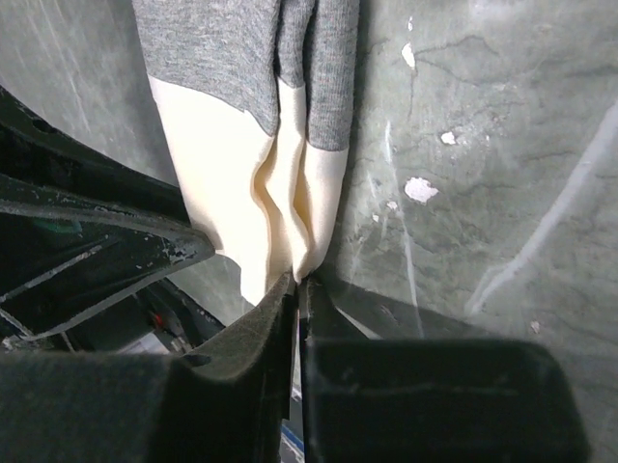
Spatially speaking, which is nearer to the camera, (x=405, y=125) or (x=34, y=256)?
(x=405, y=125)

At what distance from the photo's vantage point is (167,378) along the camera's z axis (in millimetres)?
37

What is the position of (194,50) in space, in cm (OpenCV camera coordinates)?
(-3.1, -5.0, 11.5)

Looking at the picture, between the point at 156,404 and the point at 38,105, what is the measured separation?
1.551ft

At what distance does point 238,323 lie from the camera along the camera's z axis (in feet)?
0.326

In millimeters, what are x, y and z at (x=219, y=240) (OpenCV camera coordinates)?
(-35, 4, 166)

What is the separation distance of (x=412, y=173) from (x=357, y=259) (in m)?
0.039

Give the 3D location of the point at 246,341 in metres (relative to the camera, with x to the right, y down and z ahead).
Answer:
(-0.013, 0.023, 0.086)

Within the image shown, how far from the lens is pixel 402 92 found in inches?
3.35

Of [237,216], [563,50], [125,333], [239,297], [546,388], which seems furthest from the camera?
[125,333]

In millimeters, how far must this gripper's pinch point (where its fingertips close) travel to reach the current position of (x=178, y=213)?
68

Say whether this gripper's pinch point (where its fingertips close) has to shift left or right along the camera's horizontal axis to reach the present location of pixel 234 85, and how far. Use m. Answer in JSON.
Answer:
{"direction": "left", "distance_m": 0.017}

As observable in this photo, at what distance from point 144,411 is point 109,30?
200 millimetres

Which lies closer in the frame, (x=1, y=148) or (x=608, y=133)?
(x=608, y=133)

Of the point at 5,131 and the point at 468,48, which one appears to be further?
the point at 5,131

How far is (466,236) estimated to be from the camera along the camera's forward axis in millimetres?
90

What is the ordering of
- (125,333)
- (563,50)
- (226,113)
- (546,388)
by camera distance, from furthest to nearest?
(125,333) → (226,113) → (563,50) → (546,388)

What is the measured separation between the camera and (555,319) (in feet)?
0.272

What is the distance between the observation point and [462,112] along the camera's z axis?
7.7 centimetres

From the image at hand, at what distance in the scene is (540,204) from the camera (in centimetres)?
7.4

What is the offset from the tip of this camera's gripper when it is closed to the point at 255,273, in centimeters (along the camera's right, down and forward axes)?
(-1.7, -0.3, 0.3)

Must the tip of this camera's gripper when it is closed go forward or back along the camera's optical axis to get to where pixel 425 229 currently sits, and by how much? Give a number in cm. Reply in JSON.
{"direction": "back", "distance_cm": 5.1}

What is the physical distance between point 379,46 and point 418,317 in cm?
7.1

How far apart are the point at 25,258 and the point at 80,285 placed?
2.2cm

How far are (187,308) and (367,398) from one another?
316 millimetres

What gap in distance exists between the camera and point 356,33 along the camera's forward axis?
84 mm

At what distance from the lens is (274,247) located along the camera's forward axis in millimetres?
137
